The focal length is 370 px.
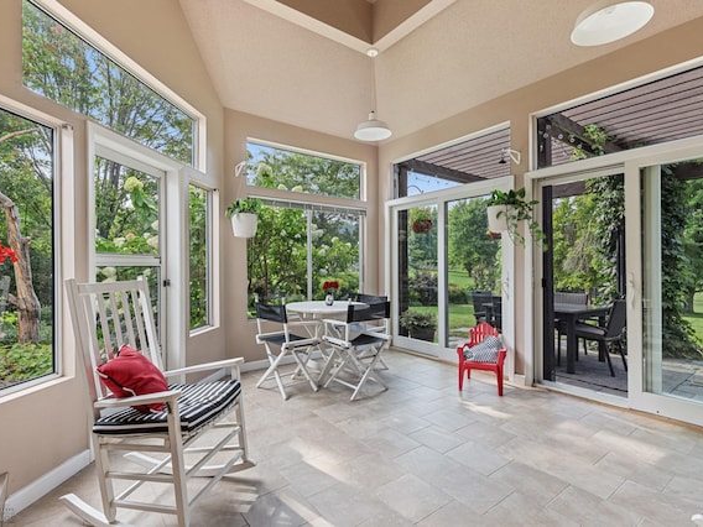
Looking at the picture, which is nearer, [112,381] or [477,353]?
[112,381]

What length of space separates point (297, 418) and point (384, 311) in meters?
1.26

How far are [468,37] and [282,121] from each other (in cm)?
221

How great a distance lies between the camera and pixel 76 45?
93.1 inches

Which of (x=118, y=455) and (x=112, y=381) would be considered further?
(x=118, y=455)

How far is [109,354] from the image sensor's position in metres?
1.96

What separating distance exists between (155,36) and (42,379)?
2.65 meters

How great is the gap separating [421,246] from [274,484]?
3.62 meters

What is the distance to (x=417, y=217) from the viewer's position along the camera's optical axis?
510 cm

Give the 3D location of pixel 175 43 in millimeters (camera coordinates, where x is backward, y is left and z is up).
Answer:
(-3215, 1554, 1930)

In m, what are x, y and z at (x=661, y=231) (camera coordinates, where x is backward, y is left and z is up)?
(-3.04, -2.45, 0.25)

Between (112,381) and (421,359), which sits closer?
(112,381)

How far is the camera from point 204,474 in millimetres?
2058

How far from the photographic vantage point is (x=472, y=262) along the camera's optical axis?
4.45m

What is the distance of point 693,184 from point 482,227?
5.98 ft

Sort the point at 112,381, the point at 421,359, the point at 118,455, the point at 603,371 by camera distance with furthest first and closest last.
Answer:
the point at 421,359 → the point at 603,371 → the point at 118,455 → the point at 112,381

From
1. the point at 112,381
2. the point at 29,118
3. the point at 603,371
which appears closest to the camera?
the point at 112,381

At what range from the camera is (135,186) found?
9.94 feet

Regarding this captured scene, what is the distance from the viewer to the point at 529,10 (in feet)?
10.6

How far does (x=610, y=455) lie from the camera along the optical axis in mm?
2438

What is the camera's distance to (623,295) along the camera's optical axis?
332cm

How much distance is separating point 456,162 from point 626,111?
172cm

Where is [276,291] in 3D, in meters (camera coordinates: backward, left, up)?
(-4.61, 0.94, -0.35)
